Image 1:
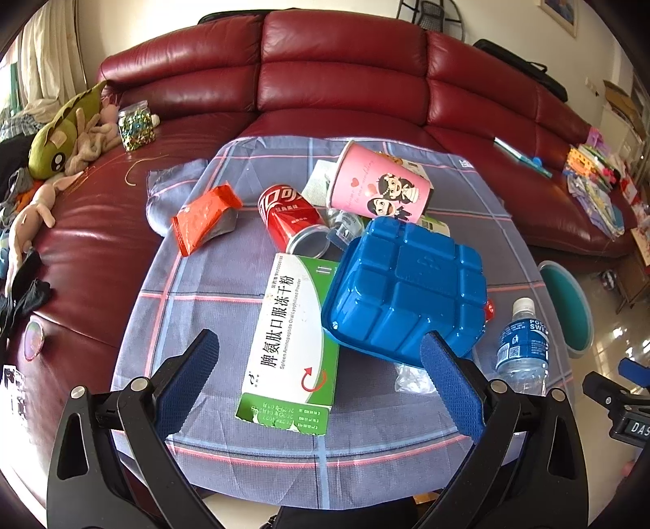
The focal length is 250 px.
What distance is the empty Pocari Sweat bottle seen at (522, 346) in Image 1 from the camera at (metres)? 0.172
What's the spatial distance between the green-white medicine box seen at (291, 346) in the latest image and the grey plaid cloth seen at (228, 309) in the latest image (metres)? 0.091
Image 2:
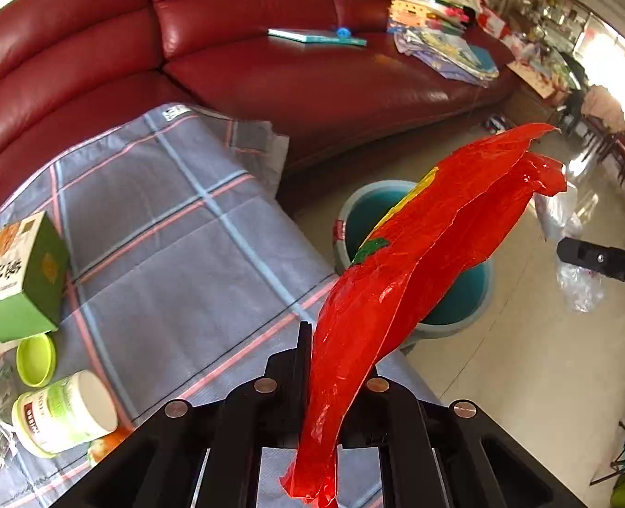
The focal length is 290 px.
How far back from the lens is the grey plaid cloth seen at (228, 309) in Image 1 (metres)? 0.249
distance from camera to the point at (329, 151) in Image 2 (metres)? 0.573
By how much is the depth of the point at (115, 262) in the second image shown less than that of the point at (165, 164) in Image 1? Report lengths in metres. 0.257
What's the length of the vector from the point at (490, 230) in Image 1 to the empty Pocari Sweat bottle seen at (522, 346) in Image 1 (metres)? 0.245
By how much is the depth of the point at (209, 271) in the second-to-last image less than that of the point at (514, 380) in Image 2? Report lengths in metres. 0.403
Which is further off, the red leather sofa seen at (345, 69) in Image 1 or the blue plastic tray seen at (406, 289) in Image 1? red leather sofa
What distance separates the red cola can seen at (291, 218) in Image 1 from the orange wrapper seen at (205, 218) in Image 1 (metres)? 0.119
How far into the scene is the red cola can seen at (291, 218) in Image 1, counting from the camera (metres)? 0.266
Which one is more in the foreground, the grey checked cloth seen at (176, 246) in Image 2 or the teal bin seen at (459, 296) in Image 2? grey checked cloth
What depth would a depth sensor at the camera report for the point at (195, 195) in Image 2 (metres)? 0.278
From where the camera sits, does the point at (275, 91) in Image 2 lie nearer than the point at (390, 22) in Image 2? yes
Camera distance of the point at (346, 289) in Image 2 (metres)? 0.092
